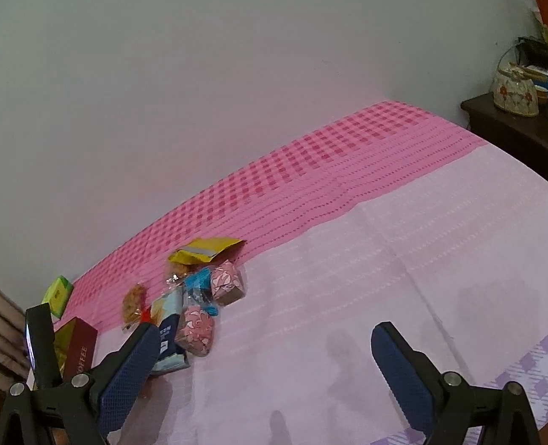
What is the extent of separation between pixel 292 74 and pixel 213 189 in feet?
0.976

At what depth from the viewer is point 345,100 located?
0.513 metres

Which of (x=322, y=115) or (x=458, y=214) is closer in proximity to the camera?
(x=458, y=214)

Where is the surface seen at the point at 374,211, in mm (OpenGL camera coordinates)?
(117, 15, -291)

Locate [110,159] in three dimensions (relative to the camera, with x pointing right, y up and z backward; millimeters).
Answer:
(-368, 153, -499)

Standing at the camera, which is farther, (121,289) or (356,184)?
(121,289)

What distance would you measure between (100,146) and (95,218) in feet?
0.659

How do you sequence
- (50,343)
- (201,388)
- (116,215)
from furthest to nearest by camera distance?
(116,215) > (201,388) > (50,343)

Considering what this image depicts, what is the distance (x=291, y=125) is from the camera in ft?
1.750

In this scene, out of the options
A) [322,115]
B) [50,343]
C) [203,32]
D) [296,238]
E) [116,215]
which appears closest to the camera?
[50,343]

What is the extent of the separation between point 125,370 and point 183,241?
0.400m

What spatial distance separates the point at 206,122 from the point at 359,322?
47.0cm

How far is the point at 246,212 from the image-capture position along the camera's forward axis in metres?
0.419

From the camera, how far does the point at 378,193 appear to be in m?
0.310

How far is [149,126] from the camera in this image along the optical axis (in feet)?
1.580

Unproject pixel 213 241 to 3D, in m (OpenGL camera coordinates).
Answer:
(-0.087, -0.027, -0.367)

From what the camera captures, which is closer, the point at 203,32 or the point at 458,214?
the point at 458,214

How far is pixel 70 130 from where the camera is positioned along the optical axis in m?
0.434

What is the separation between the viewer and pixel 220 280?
29.1cm

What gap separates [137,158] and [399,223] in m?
0.523

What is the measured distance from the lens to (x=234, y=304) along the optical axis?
0.284 m

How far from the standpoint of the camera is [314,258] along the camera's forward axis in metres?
0.283

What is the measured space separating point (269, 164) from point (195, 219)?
181mm
